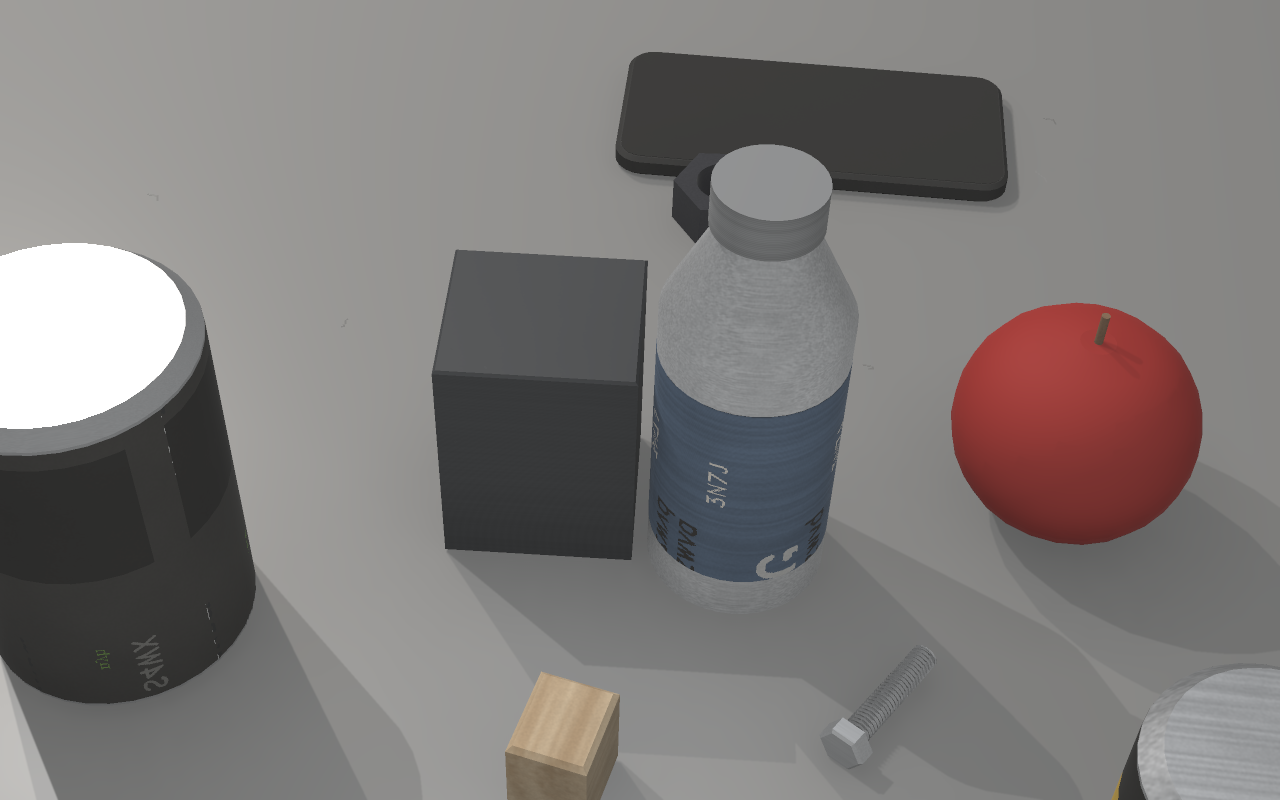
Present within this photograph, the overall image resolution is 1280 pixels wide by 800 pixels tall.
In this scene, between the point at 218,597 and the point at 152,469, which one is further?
the point at 218,597

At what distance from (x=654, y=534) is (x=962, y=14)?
1.067 ft

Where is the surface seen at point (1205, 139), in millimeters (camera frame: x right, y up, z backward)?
(218, 100, -688)

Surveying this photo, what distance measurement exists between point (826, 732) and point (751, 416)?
0.297 feet

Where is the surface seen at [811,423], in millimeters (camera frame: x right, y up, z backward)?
(45, -6, -469)

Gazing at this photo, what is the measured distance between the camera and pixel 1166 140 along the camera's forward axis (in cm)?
68.6

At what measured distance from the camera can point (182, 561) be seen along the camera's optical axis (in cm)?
46.3

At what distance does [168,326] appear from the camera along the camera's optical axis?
1.444 ft

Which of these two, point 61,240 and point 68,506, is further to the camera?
point 61,240

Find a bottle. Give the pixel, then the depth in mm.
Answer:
(750, 388), 454 mm

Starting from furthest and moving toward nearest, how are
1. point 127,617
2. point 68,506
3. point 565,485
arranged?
1. point 565,485
2. point 127,617
3. point 68,506

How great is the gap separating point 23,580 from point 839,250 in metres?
0.309

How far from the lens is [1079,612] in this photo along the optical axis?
525 millimetres

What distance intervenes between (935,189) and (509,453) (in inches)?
9.00

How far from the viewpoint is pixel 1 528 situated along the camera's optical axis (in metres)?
0.436

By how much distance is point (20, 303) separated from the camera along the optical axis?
44.4cm

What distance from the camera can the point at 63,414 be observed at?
418mm

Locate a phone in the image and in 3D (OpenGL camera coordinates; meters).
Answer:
(821, 120), at (0.069, 0.106, -0.675)

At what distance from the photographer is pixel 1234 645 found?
518mm
